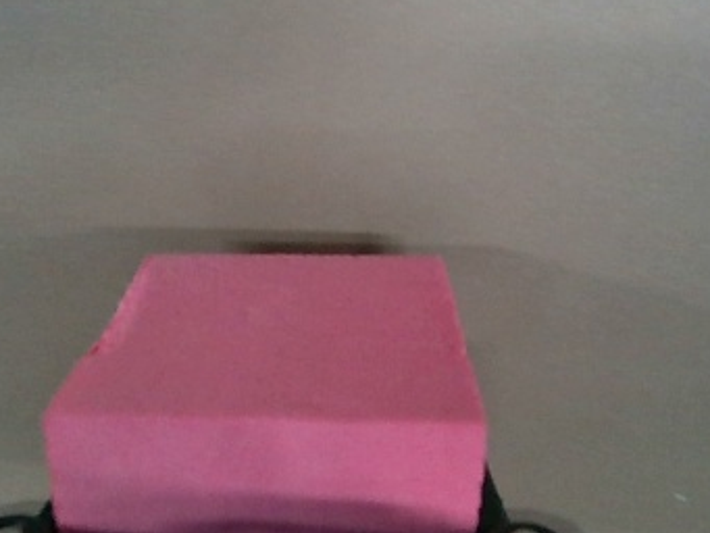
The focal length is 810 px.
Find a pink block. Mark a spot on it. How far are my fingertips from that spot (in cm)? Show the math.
Where the fingertips would meet: pixel (289, 489), depth ≈ 16.4 cm
Pink block: pixel (265, 440), depth ≈ 11.6 cm
Forward = object depth - fingertip depth = 11.6 - 16.4 = -4.8 cm
Right of the fingertips ≈ 0.0 cm
Down from the fingertips ≈ -2.5 cm
Straight-line distance = √(forward² + right² + down²) = √((-4.8)² + 0.0² + (-2.5)²) = 5.4 cm
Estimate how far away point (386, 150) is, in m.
0.174
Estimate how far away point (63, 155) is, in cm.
18.0
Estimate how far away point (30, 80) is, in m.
0.174
